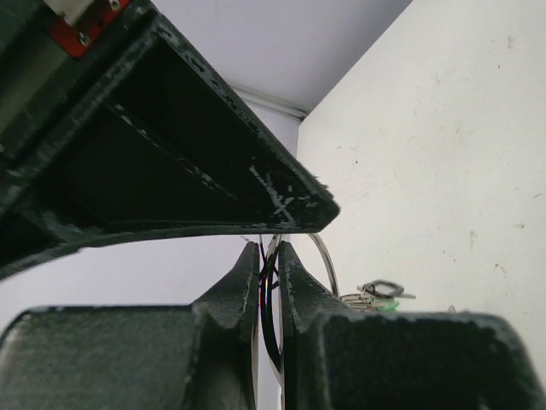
- the surface at x=143, y=107 or the surface at x=334, y=94 farther away: the surface at x=334, y=94
- the surface at x=240, y=279 or the surface at x=514, y=62 in front: the surface at x=240, y=279
- far object the surface at x=278, y=185 vs the surface at x=61, y=296: the surface at x=61, y=296
- measured depth of the surface at x=201, y=219: 110 millimetres
- true distance the surface at x=61, y=296 to the surface at x=143, y=107: 656 millimetres
- the surface at x=240, y=279 ↔ the surface at x=334, y=94 distance: 689 millimetres
